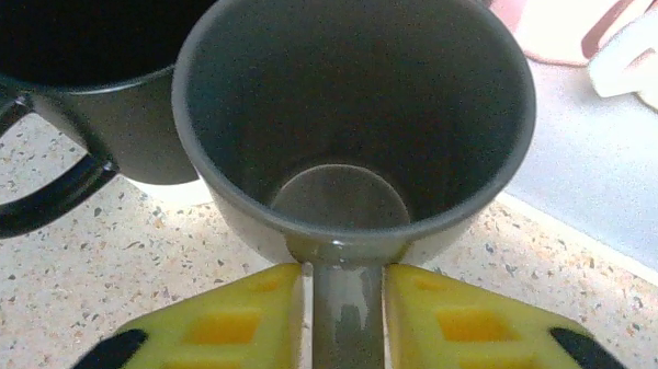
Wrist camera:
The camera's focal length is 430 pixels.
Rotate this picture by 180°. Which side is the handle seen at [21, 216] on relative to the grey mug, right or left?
Right
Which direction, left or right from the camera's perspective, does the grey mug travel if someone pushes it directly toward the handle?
Left
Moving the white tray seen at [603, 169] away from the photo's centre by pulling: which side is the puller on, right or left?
Right
